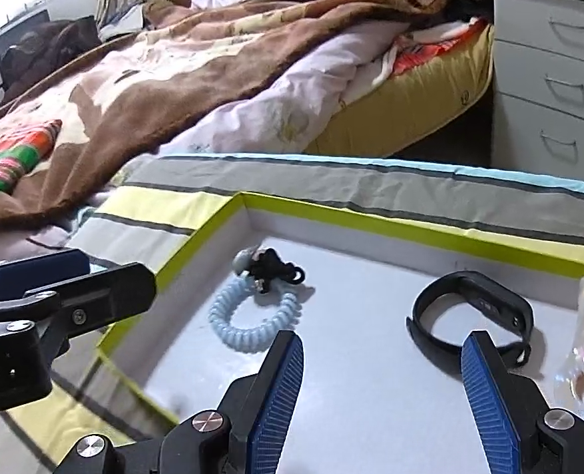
- So how far away from us is the point at column 172, row 327 in this picture? Answer in a sentence.
- The range from the camera to the point at column 172, row 327 is 10.0 inches.
- Checking: how far is the point at column 247, row 257 from my camera right now? Answer in a sentence.
- In camera coordinates, the point at column 247, row 257 has a depth of 9.7 inches.
- At what distance from the camera does the point at column 409, row 111 appear? Answer in a sentence.
- From where the picture was taken, the point at column 409, row 111 is about 32.5 inches away.
